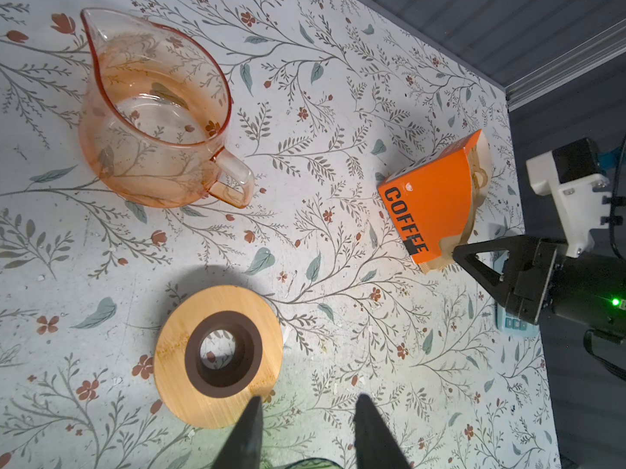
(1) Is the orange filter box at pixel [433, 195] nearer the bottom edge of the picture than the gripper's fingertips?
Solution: no
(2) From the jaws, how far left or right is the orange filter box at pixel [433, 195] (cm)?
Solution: right by 14 cm
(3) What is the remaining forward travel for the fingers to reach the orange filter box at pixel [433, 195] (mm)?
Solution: ~250 mm
